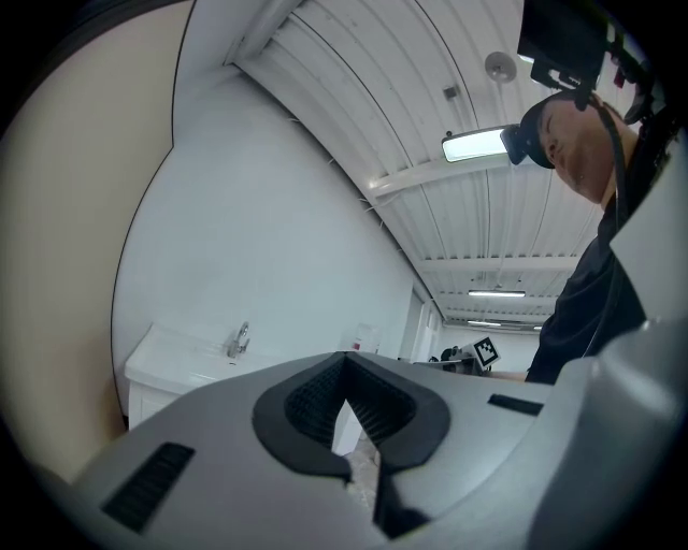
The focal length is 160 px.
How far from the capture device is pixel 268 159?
110.1cm

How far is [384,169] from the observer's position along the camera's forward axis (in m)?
1.657

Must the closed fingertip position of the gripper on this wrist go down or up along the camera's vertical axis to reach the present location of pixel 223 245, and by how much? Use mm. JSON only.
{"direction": "up", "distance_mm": 251}

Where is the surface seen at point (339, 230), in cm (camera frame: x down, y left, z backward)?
(-48.8, 5.1, -171.2)

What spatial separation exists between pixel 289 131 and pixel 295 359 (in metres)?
2.134

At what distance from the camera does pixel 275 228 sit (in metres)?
1.194

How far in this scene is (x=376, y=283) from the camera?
2.265 meters

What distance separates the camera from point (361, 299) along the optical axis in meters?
2.004

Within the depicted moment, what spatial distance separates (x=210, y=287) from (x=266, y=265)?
0.418 m

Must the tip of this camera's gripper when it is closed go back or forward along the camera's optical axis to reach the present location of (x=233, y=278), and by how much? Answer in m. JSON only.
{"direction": "forward", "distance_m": 0.859}

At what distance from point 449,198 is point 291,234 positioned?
1.879 metres

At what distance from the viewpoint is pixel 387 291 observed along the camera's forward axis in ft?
8.189

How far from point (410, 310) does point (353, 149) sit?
11.607 feet

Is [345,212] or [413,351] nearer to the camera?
[345,212]

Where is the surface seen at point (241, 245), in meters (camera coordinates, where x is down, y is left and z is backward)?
(-0.208, 0.709, -1.003)

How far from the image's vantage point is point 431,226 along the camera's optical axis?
2.222m

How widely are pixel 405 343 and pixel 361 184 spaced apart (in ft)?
11.708

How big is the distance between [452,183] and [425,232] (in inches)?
39.28

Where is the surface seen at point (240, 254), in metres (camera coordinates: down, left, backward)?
(-0.148, 0.713, -1.000)

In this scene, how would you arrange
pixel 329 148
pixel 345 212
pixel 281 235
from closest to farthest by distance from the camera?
pixel 281 235 → pixel 329 148 → pixel 345 212

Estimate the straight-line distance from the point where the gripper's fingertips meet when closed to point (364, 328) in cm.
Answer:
149.8

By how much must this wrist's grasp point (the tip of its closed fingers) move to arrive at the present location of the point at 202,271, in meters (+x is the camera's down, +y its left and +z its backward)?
(-0.079, 0.884, -0.709)

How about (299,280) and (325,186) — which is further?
(325,186)

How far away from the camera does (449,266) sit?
2756mm

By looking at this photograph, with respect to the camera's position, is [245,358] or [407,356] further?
[407,356]

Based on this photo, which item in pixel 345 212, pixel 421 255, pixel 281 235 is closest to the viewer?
pixel 281 235

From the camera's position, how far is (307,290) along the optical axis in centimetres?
141.8
